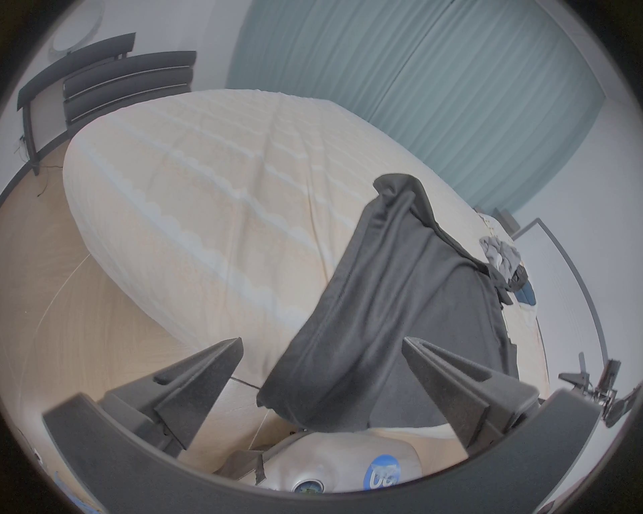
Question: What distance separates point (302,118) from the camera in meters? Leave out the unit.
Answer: 0.410

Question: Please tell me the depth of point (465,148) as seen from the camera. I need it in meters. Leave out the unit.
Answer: 1.058

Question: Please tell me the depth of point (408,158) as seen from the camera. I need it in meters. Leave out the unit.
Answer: 0.776

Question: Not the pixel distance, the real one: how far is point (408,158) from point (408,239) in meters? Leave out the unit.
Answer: 0.781

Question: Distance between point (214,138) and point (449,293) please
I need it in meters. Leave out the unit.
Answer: 0.434

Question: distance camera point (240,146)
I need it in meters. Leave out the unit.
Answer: 0.216

